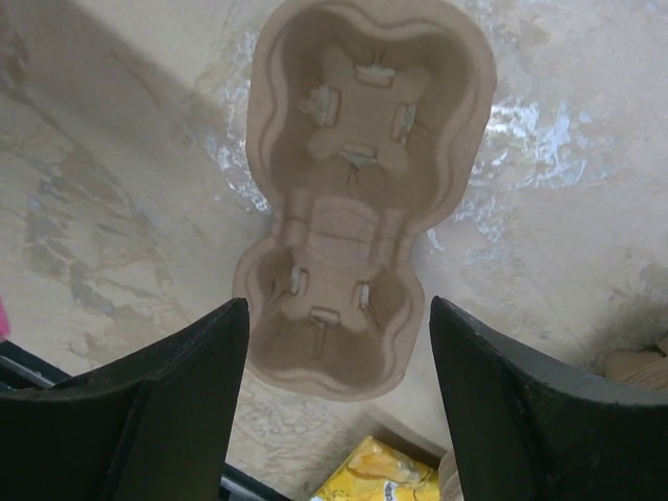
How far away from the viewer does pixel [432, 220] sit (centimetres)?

I'd say 19.7 cm.

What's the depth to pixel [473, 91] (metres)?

Maybe 0.171 m.

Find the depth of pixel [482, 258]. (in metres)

0.251 m or so.

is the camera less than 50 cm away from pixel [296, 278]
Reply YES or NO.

YES

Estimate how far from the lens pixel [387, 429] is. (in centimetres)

31.7 cm.

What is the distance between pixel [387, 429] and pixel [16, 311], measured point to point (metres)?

They're about 0.291 m apart.

